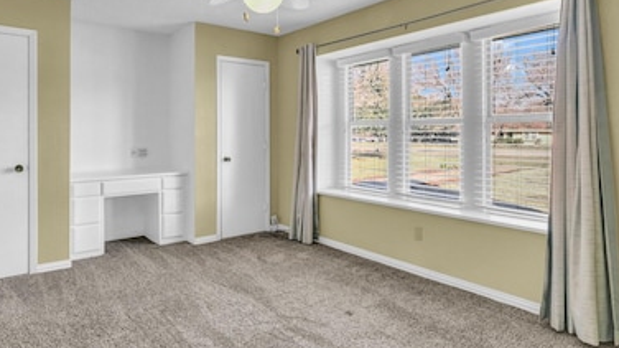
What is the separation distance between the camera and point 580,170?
108 inches

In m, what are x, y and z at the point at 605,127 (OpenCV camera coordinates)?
(1.75, -0.29, 2.73)

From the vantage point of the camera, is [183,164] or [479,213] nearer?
[479,213]

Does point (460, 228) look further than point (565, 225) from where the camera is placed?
Yes

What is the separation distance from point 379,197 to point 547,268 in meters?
1.77

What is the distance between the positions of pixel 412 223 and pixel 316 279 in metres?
1.01

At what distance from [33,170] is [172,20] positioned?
2.08m

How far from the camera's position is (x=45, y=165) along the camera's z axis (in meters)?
3.53

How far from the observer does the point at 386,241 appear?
4216 mm

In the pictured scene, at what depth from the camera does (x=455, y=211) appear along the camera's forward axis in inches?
146

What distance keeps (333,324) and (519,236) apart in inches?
58.6

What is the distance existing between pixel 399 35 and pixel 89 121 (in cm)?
341

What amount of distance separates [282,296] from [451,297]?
1284 millimetres

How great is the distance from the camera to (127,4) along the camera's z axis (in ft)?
12.2

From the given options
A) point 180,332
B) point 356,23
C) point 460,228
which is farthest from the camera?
point 356,23

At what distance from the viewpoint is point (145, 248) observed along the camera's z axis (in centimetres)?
447

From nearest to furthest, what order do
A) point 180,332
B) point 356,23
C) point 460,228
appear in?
point 180,332
point 460,228
point 356,23

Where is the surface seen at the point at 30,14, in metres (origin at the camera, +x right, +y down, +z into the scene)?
(-2.44, -1.39, 3.35)

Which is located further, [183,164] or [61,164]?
[183,164]

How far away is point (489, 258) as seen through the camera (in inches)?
135

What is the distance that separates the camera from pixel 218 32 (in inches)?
185

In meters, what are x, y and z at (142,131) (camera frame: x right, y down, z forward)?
(-2.04, -0.53, 4.91)

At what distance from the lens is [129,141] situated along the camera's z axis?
482 cm
